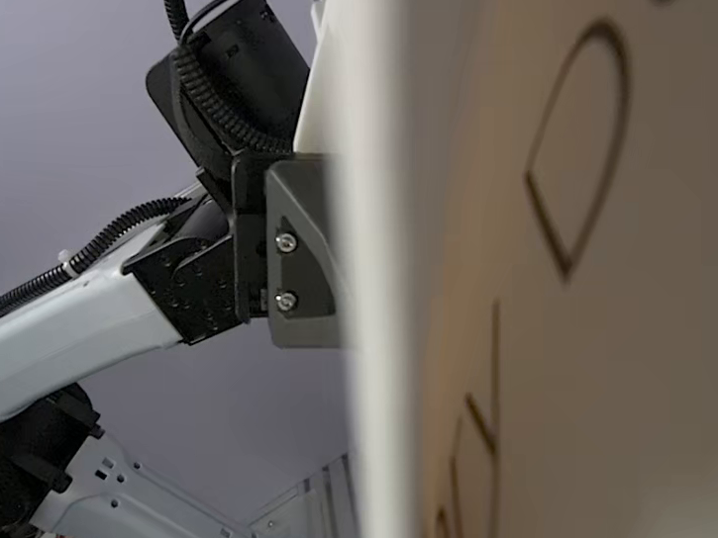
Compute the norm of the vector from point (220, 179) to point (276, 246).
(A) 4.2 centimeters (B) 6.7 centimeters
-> (B) 6.7 centimeters
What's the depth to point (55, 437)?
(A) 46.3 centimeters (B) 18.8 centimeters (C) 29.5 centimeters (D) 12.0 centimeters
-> (A) 46.3 centimeters
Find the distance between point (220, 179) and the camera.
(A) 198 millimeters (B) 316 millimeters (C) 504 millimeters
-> (B) 316 millimeters
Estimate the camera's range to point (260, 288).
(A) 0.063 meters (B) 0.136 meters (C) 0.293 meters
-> (C) 0.293 meters
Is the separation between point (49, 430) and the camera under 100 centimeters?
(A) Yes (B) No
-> (A) Yes
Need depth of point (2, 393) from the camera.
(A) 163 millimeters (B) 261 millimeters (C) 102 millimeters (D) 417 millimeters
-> (D) 417 millimeters
